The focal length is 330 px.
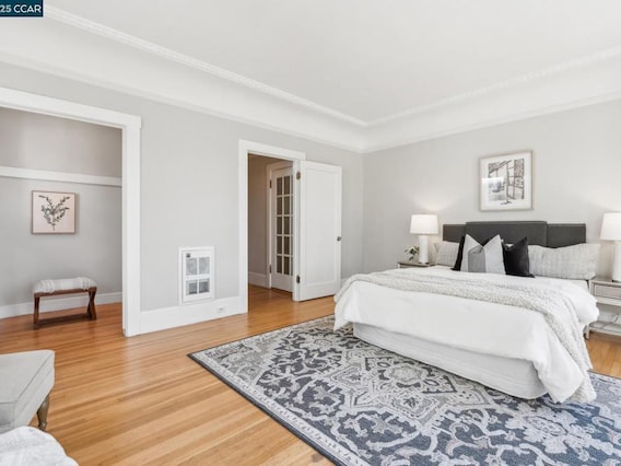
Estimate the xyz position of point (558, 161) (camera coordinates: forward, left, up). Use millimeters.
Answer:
(3656, -2839, 818)

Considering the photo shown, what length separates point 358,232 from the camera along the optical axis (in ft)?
19.3

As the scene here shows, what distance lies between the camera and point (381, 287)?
9.67 ft

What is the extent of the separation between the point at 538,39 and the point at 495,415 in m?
3.07

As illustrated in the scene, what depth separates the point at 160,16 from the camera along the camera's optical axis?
2690 millimetres

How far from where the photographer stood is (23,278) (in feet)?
13.8

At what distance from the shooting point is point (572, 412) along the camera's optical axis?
6.31 feet

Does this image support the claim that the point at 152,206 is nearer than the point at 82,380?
No

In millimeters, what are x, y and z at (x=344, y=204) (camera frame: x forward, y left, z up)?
(5655, -603, 495)

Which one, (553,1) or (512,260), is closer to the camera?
(553,1)

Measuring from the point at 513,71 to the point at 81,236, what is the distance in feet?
18.6

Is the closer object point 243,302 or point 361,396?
point 361,396

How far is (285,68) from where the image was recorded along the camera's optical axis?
3.49 meters

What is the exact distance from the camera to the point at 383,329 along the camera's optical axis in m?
2.97

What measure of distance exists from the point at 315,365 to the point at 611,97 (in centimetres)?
399

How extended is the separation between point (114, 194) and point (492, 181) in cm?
521

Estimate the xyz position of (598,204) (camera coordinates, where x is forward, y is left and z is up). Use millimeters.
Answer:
(3394, -3083, 308)

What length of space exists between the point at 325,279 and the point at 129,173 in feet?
10.0

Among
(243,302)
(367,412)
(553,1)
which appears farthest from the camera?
(243,302)

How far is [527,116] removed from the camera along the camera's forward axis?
3.88m

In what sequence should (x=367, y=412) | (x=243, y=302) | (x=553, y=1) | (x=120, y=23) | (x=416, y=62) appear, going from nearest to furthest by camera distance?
(x=367, y=412) < (x=553, y=1) < (x=120, y=23) < (x=416, y=62) < (x=243, y=302)

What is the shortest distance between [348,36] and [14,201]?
430cm

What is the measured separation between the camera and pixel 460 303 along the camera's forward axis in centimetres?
239
